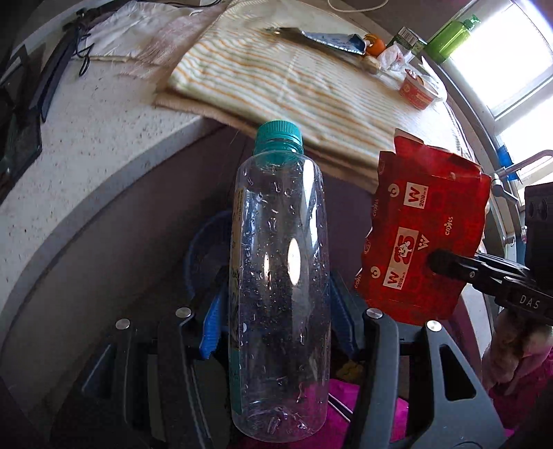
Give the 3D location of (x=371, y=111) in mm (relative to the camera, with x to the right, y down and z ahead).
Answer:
(112, -131, 214)

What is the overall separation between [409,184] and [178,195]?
11.97 inches

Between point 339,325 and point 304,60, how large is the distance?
0.885ft

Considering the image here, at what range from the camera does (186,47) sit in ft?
0.518

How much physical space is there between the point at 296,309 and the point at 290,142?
9.3cm

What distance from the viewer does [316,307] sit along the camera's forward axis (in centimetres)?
8.5

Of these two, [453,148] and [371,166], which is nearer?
[371,166]

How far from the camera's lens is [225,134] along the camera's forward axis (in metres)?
0.260

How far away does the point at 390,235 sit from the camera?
0.509ft

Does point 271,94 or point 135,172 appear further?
point 271,94

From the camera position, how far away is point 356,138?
7.91 inches

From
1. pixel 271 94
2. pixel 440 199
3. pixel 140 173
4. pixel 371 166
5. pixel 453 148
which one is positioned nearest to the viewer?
pixel 440 199

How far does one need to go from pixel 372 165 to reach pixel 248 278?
182mm

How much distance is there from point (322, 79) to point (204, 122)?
0.469 ft

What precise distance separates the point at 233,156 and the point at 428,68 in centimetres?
44.8

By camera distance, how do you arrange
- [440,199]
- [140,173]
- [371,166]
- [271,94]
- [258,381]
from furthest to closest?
[371,166] > [271,94] > [140,173] > [440,199] > [258,381]

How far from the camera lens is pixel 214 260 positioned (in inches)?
20.79

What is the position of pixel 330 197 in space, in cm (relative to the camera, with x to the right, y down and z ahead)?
(9.4, -3.9, 36.8)

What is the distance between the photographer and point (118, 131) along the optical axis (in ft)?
0.418

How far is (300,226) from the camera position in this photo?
0.095 m

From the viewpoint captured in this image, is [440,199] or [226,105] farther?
[226,105]

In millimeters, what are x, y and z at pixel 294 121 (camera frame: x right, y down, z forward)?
(16, -93, 185)

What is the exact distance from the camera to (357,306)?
3.10 inches
